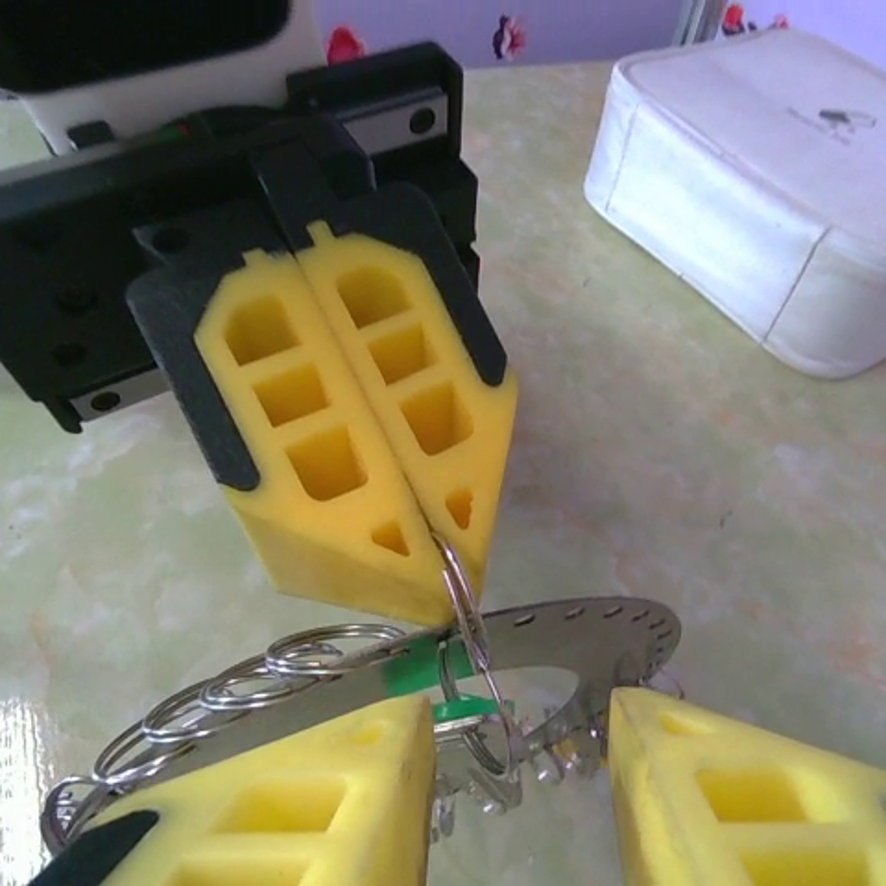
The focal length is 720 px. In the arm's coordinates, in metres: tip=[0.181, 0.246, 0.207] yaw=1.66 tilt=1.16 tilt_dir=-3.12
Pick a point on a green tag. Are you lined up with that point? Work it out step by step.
Green tag: pixel (458, 658)
Spot straight below the gripper: below the picture
Offset right in the picture ≈ -0.008 m
Offset up in the picture ≈ 0.015 m
Picture right, in the arm's axes = (cos(yaw), sin(yaw)) = (cos(1.66), sin(1.66)) = (-0.089, 0.996)
Picture up, in the arm's axes = (-sin(yaw), cos(yaw)) = (-0.996, -0.089)
Move = offset right × picture right + offset up × picture up = -0.008 × (-0.089, 0.996) + 0.015 × (-0.996, -0.089) = (-0.014, -0.009) m
Target = tip + move = (0.181, 0.246) + (-0.014, -0.009) = (0.167, 0.237) m
Length of the move = √((-0.014)² + (-0.009)²) = 0.017 m
Lined up (within 0.02 m)? 0.017 < 0.02, so yes
